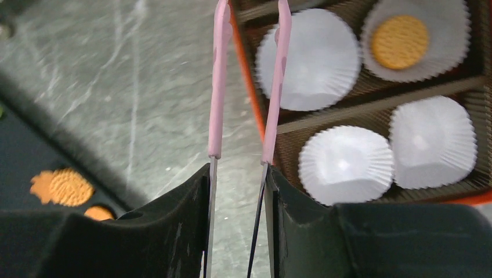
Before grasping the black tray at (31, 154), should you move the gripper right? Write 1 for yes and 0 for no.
0
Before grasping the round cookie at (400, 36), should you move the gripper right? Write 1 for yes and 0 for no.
1
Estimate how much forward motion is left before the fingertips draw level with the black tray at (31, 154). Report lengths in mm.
109
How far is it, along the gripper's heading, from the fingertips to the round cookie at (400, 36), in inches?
5.5
